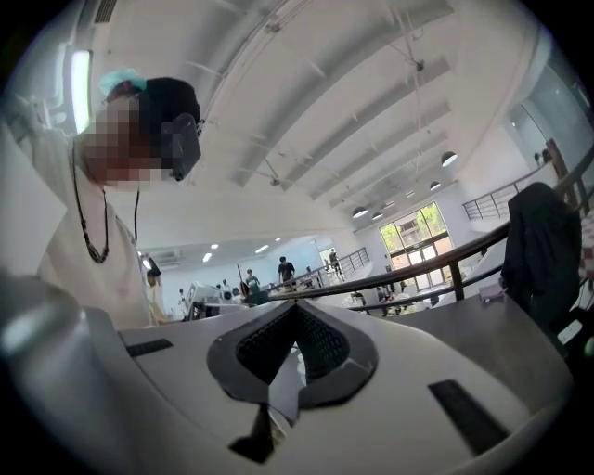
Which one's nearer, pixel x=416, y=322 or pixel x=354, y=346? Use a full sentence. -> When pixel x=416, y=322 and pixel x=354, y=346 are compared by distance to the camera, the closer is pixel x=354, y=346.
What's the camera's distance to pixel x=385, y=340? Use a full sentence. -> Pixel x=385, y=340 sits 55 millimeters from the camera.
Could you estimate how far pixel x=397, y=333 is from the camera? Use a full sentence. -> The camera is separated from pixel x=397, y=333 by 58 millimeters.
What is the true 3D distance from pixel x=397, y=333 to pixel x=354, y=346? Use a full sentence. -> The distance of pixel x=397, y=333 from pixel x=354, y=346 is about 27 millimeters.
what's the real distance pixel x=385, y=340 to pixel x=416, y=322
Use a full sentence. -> The actual distance between pixel x=385, y=340 and pixel x=416, y=322 is close to 597 millimeters.
